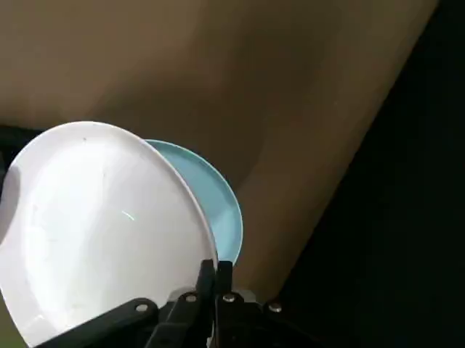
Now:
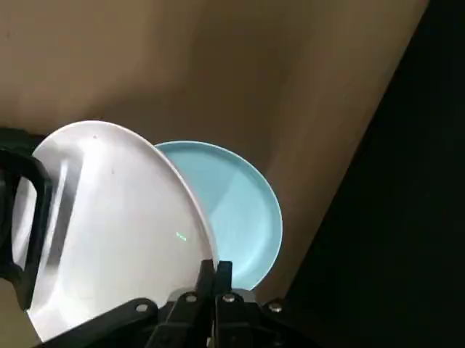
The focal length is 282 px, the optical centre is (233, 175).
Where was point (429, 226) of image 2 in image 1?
[418, 240]
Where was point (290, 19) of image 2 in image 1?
[273, 24]
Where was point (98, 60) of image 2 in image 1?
[67, 58]
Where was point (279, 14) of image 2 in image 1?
[260, 19]
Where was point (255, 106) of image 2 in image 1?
[235, 108]
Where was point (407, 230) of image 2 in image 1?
[397, 243]
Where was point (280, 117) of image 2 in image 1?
[264, 121]
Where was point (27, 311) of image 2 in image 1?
out of view
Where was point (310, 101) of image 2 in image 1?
[298, 106]
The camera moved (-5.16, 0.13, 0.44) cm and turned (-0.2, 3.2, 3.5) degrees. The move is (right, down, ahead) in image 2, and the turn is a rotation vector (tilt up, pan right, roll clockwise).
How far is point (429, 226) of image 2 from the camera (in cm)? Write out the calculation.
In image 1: (418, 240)
Lens distortion: small
Without the rotation = (418, 240) rotated by (0.2, -3.2, -3.5) degrees = (400, 226)
Disparity in x = 400 - 429 = -29 px
Pixels from centre = 400 - 233 = 167 px
Depth = (focal length · move right - pixels from centre · move ahead) / disparity = (282 · (-5.16) - 167 · 0.44) / (-29) = (-1455.12 - 73.48) / (-29) = -1528.6 / (-29) = 52.7 cm
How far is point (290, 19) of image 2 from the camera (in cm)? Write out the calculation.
In image 1: (273, 24)
Lens distortion: small
Without the rotation = (273, 24) rotated by (0.2, -3.2, -3.5) degrees = (248, 22)
Disparity in x = 248 - 290 = -42 px
Pixels from centre = 248 - 233 = 15 px
Depth = (focal length · move right - pixels from centre · move ahead) / disparity = (282 · (-5.16) - 15 · 0.44) / (-42) = (-1455.12 - 6.6) / (-42) = -1461.72 / (-42) = 34.8 cm
